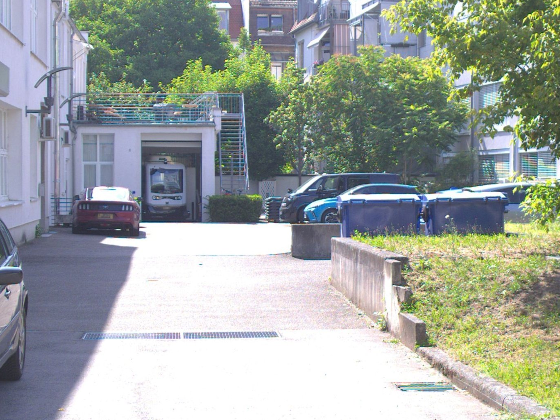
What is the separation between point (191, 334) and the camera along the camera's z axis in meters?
15.1

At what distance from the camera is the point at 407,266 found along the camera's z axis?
14.8 m

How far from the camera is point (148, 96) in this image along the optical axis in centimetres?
7547

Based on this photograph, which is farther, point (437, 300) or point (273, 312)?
point (273, 312)

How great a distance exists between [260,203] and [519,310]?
4137 centimetres

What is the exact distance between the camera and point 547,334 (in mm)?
12712

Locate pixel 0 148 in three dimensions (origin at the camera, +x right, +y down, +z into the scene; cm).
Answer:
(-531, -116, 2664)

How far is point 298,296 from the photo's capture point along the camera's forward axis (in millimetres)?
18955

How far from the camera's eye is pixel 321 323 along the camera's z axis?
52.5ft

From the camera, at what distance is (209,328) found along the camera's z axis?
50.7 ft

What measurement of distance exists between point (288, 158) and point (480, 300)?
53922mm

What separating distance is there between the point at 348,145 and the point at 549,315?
49.8m

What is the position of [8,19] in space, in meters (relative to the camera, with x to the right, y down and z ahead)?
(-5.34, -3.71, 27.61)

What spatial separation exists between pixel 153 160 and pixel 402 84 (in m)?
15.4

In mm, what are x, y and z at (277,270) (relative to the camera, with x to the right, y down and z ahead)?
(-43, 1029, 24015)

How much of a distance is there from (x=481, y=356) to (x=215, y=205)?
44.7m

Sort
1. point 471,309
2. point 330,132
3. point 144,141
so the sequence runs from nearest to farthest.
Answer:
point 471,309, point 144,141, point 330,132

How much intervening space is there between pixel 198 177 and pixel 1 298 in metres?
49.4

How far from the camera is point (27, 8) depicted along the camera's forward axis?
1282 inches

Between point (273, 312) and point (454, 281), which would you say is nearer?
point (454, 281)

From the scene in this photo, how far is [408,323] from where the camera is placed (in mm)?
14462

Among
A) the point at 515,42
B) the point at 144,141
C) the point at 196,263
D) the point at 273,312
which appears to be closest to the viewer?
the point at 515,42

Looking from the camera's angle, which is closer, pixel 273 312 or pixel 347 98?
pixel 273 312
